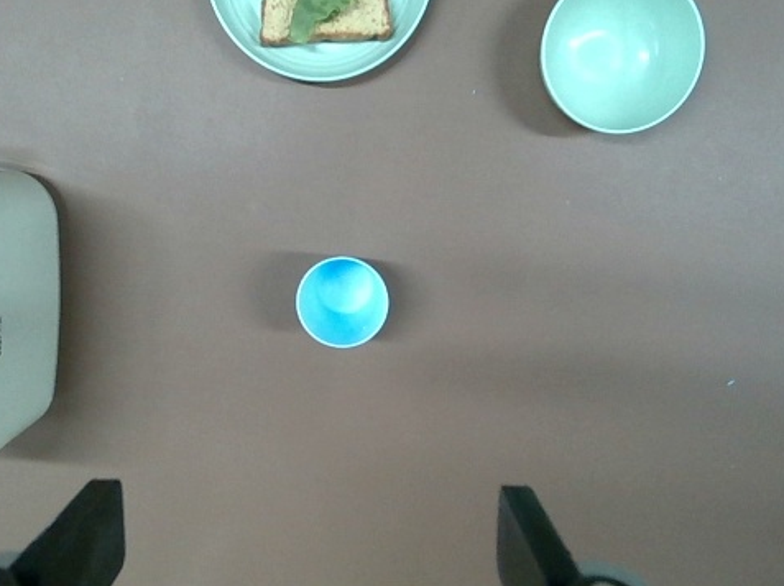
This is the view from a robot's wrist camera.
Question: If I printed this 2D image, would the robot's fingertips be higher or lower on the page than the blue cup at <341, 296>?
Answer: lower

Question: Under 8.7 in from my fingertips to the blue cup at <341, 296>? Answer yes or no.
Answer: no

